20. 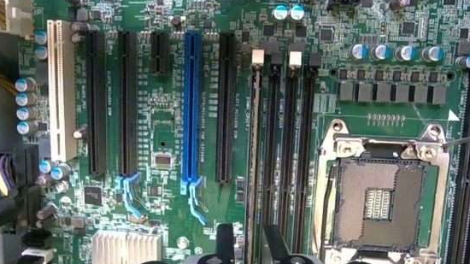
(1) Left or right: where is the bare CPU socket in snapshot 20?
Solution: right
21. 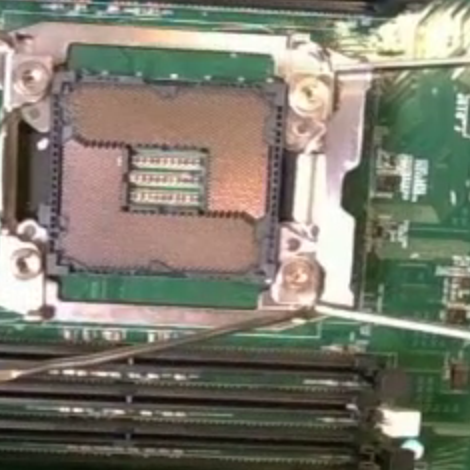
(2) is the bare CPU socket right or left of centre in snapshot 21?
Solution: left
